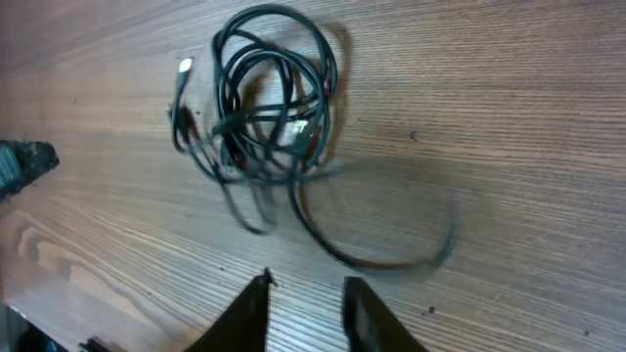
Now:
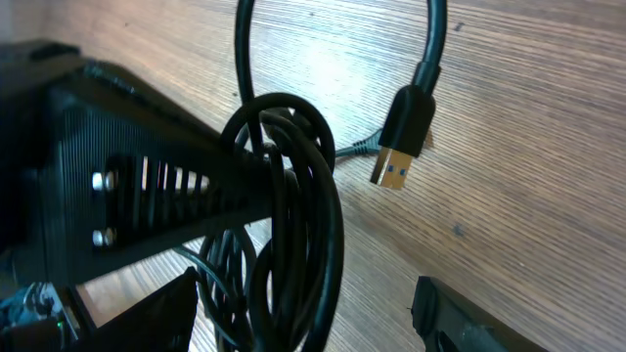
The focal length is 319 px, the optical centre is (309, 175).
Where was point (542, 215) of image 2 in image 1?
[466, 91]
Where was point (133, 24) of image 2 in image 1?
[80, 96]
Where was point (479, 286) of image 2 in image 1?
[447, 166]
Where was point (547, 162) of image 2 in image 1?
[453, 52]
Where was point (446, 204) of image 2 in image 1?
[398, 118]
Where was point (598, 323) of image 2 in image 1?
[533, 149]
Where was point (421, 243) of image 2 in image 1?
[392, 157]
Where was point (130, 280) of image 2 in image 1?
[167, 319]
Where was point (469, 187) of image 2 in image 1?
[408, 96]
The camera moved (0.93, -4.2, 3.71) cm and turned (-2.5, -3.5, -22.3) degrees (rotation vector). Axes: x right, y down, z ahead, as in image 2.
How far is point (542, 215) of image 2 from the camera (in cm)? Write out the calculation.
In image 1: (466, 91)
Lens distortion: small
With the camera's turn undone = (466, 91) rotated by (2.5, 3.5, 22.3) degrees = (516, 146)
Disparity in y = 146 − 215 = -69 px
Pixels from centre = 146 − 175 = -29 px
Depth = (focal length × move down − pixels from centre × move ahead) ÷ disparity = (319 × (-4.2) − (-29) × 3.71) ÷ (-69) = (-1339.8 − (-107.59)) ÷ (-69) = -1232.21 ÷ (-69) = 17.9 cm
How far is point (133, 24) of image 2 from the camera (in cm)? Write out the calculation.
In image 1: (80, 96)
Lens distortion: small
With the camera's turn undone = (80, 96) rotated by (2.5, 3.5, 22.3) degrees = (152, 8)
Disparity in x = 152 − 133 = 19 px
Pixels from centre = 152 − 309 = -157 px
Depth = (focal length × move right − pixels from centre × move ahead) ÷ disparity = (319 × 0.93 − (-157) × 3.71) ÷ 19 = (296.67 − (-582.47)) ÷ 19 = 879.14 ÷ 19 = 46.3 cm
